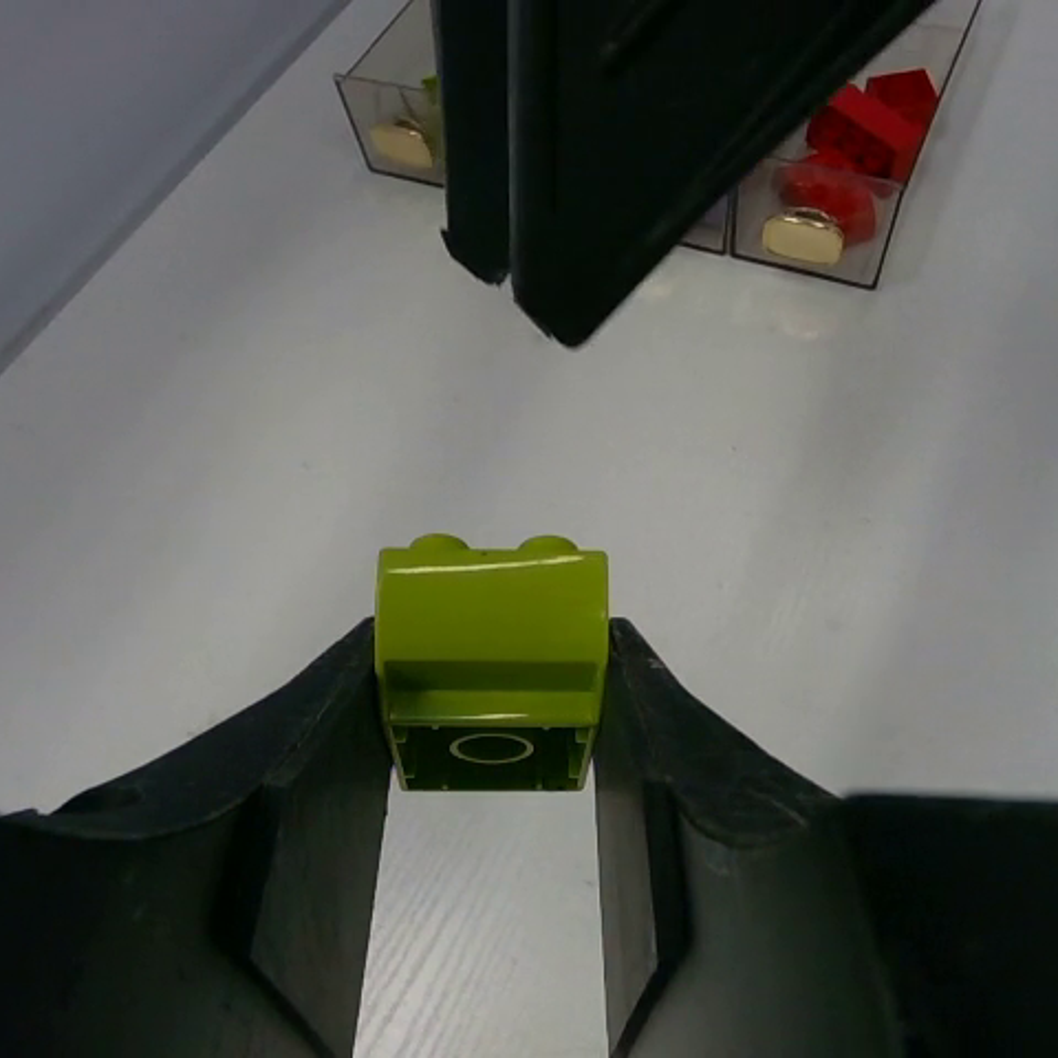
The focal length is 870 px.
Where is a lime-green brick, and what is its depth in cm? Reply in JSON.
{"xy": [492, 638], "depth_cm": 11.3}
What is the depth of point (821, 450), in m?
0.399
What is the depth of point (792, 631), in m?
0.360
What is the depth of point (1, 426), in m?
0.485
